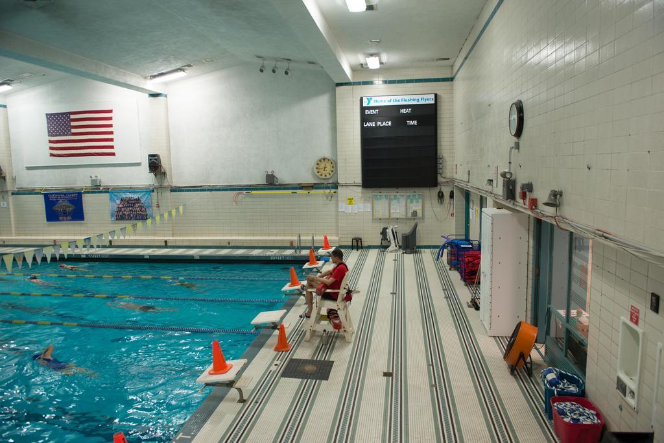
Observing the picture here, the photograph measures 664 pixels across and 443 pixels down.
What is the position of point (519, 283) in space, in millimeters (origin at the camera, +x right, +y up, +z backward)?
(2481, -814, -5793)

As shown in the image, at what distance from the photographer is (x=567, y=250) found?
4.90 meters

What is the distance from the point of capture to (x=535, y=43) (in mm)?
4770

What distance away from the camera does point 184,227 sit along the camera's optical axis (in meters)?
14.1

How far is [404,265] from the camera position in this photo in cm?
1055

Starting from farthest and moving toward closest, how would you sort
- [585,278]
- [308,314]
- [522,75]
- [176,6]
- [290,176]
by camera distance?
[290,176], [176,6], [308,314], [522,75], [585,278]

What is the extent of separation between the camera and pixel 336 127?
1281 centimetres

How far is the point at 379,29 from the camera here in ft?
28.3

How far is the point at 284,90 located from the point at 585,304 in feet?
34.8

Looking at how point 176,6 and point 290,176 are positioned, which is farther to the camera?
point 290,176

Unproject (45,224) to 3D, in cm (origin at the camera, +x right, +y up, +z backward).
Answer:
(-982, -11, -1503)

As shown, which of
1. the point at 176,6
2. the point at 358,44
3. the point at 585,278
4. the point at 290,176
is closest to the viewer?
the point at 585,278

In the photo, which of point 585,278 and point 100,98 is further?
point 100,98

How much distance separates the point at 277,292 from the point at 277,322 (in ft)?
9.69

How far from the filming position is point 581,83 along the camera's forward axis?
3.62 m

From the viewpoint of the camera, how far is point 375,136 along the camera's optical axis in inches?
467

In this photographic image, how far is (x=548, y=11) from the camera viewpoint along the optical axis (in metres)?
4.36

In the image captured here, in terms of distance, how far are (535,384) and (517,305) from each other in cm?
134

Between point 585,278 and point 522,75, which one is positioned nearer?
point 585,278

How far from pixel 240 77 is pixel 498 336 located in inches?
412

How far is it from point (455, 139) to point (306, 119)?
4337 mm

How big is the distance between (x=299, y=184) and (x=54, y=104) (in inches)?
341

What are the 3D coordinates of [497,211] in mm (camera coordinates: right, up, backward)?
(2244, 141, -5938)
